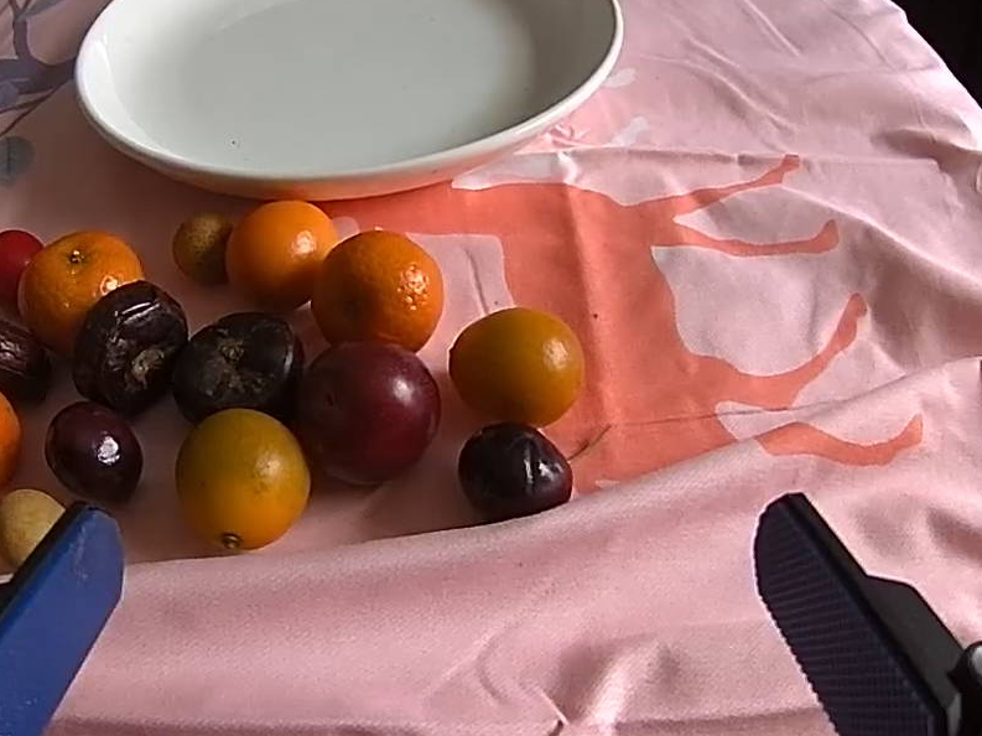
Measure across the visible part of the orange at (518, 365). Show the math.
True span ~ 3.9 cm
Opposite edges: (449, 356), (583, 374)
Apparent span = sqrt((583 - 449)**2 + (374 - 356)**2) = 135 px
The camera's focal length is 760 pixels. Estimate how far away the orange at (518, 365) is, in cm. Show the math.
Distance from the camera = focal length * true span / apparent span = 760 * 3.9 / 135 = 22.0 cm
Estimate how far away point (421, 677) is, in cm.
16.8
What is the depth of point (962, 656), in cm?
6.2
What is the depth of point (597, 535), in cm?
18.6
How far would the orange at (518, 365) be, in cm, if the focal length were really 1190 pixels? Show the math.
Distance from the camera = focal length * true span / apparent span = 1190 * 3.9 / 135 = 34.4 cm
